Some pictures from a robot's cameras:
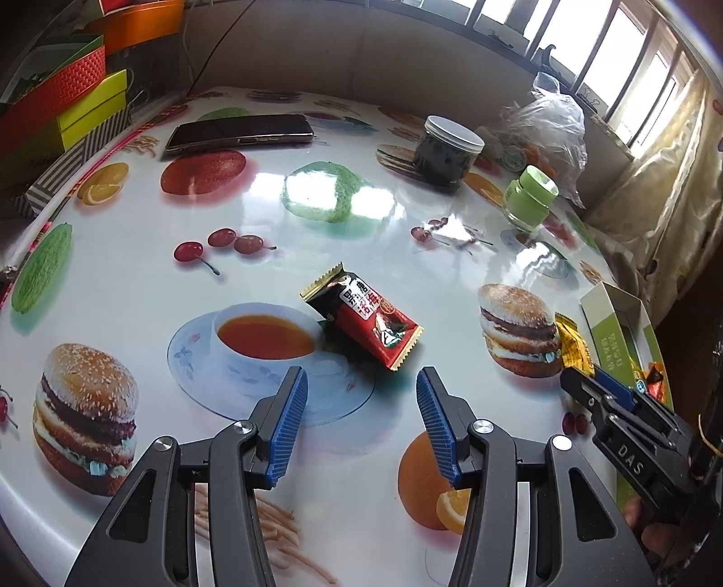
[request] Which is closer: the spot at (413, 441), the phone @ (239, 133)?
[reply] spot at (413, 441)
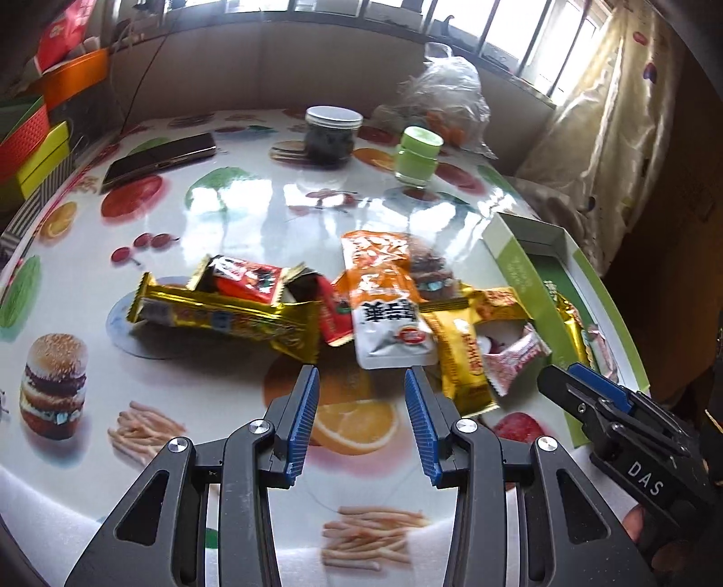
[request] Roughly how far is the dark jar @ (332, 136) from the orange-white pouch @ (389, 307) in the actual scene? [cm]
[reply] 23.8
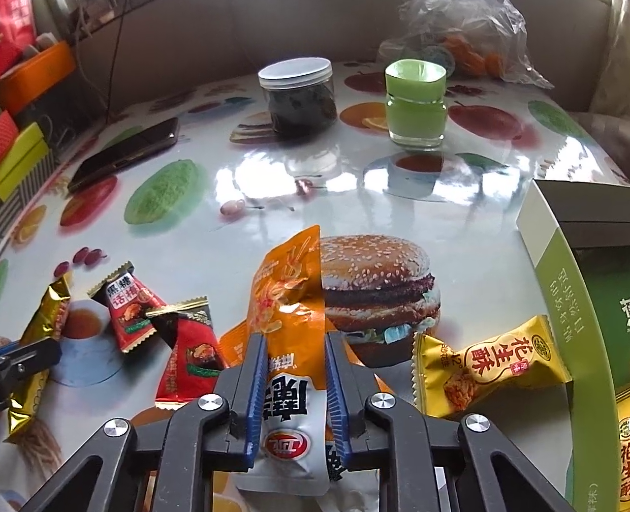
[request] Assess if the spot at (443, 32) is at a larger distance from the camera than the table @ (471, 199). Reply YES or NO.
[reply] YES
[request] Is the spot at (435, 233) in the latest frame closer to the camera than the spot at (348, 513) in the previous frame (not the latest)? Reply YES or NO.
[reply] NO
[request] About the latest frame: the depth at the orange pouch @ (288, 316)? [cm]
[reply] 12.3
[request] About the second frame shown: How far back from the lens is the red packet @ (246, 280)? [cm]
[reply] 16.9
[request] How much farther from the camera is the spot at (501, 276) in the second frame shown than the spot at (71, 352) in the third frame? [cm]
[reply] 9.7
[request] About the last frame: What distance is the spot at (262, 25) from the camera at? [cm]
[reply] 41.4
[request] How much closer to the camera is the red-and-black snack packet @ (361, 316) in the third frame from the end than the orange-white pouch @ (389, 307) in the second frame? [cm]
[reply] 3.9
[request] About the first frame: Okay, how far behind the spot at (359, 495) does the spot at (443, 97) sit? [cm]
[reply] 29.4
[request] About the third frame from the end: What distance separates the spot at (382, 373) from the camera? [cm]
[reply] 14.4
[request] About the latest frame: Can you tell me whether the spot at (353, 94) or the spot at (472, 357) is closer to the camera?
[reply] spot at (472, 357)
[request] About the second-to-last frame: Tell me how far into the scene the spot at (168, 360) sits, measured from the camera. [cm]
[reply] 14.0
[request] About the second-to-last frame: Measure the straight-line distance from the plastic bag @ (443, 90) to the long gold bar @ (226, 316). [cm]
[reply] 48.6
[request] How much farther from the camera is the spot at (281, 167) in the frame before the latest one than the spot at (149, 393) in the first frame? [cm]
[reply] 18.0
